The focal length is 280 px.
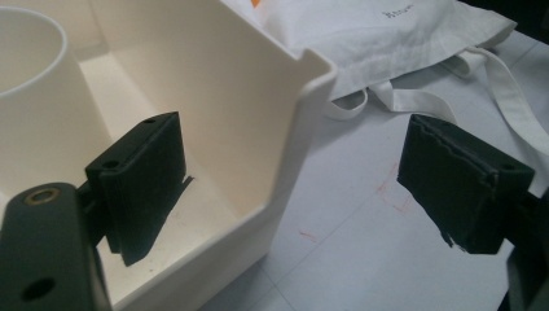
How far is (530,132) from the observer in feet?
0.995

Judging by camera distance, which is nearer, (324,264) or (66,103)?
(66,103)

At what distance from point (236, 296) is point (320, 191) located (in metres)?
0.098

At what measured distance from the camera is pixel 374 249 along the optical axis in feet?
0.659

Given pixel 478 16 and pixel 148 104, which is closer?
pixel 148 104

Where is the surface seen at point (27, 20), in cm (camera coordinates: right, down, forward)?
(-12.3, -6.8, 14.0)

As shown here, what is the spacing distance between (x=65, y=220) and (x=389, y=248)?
19.9cm

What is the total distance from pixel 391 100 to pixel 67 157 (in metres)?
0.260

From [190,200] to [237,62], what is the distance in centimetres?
12.2

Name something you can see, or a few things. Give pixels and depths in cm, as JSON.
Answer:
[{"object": "bin", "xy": [258, 97], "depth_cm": 11.3}]

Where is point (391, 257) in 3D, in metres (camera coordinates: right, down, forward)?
(0.083, 0.072, 0.199)

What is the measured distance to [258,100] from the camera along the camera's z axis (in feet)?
0.374

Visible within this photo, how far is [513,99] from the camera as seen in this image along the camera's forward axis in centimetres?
31.6

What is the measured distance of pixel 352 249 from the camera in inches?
7.82

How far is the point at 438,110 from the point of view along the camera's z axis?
289 millimetres

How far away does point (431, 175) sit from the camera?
0.278 feet

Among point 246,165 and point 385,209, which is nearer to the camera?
point 246,165

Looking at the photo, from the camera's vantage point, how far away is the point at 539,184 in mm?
260
